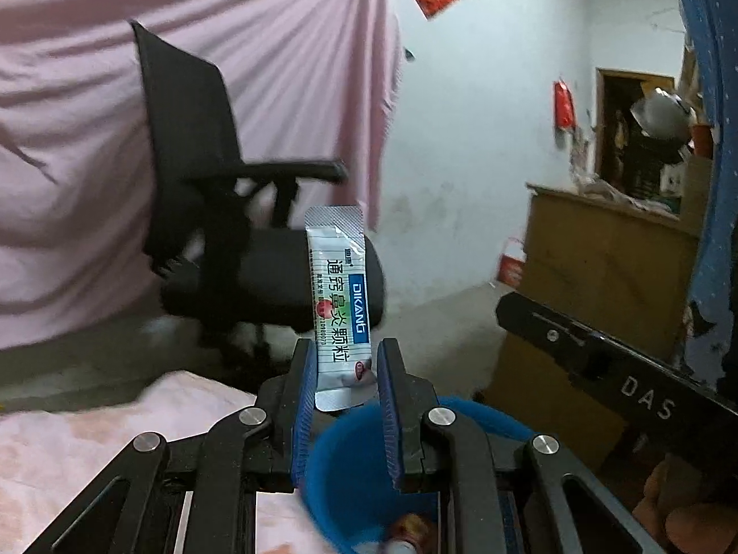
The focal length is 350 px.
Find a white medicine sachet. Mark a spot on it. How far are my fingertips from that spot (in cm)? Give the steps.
Where the fingertips would meet: pixel (341, 351), depth: about 13.1 cm
White medicine sachet: pixel (341, 310), depth: about 13.7 cm
Ahead = object depth - fingertip depth = 13.7 - 13.1 = 0.6 cm
Right of the fingertips: about 0.0 cm
Down from the fingertips: about -1.5 cm
Total distance = sqrt(ahead^2 + right^2 + down^2) = sqrt(0.6^2 + 0.0^2 + (-1.5)^2) = 1.6 cm
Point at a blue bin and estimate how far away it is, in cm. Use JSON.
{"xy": [489, 418], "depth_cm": 37.5}
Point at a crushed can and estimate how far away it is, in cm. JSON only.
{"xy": [407, 546], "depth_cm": 38.0}
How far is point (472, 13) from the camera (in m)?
1.413
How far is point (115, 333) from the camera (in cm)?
90.4
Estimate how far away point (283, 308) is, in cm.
53.2
